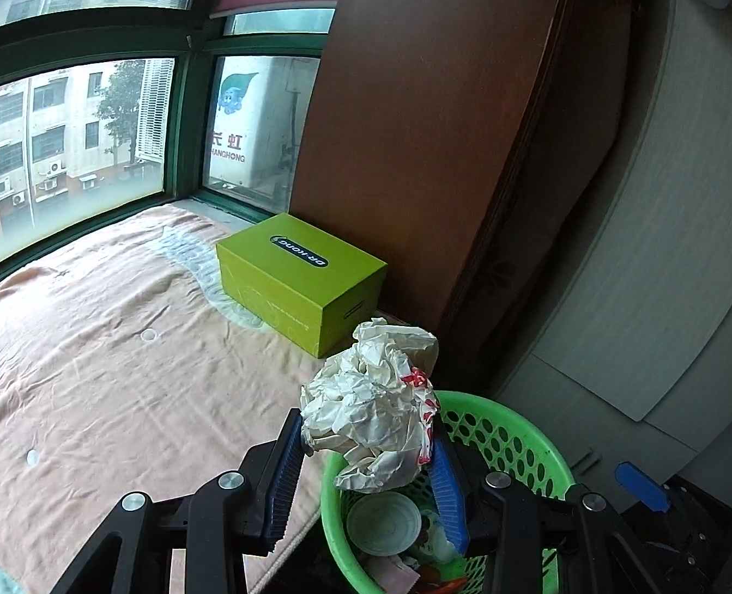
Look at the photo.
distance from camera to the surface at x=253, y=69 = 82.3 centimetres
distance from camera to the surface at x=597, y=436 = 66.2 centimetres
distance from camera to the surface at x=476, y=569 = 32.8 centimetres
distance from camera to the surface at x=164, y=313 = 42.5 centimetres
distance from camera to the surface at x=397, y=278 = 50.4 centimetres
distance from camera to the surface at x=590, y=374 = 61.8 centimetres
